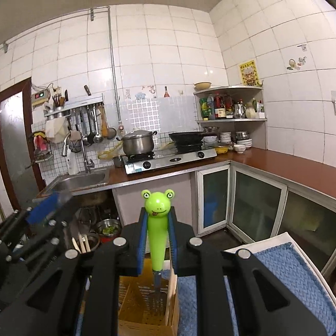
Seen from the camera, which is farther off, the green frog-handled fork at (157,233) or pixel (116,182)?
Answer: pixel (116,182)
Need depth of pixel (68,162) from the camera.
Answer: 129 cm
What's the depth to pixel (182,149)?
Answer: 128 cm
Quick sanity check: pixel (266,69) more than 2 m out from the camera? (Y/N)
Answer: N
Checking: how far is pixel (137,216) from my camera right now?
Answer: 111 cm
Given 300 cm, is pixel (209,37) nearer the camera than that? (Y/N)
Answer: Y
